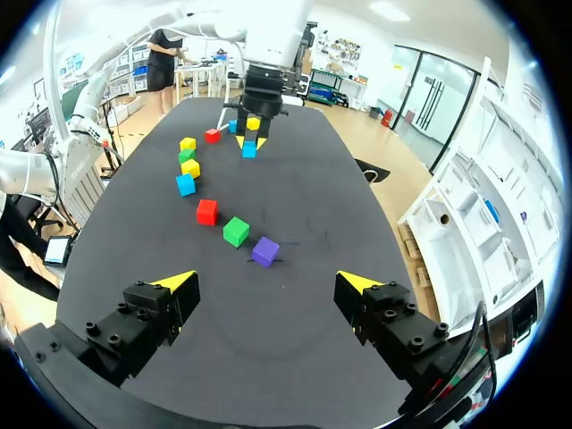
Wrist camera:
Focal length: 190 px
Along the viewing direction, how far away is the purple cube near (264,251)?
26 centimeters
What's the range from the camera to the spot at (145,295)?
6 centimeters
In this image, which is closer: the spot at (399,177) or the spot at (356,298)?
The spot at (356,298)
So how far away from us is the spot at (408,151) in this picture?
281 centimeters
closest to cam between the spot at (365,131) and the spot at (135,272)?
The spot at (135,272)
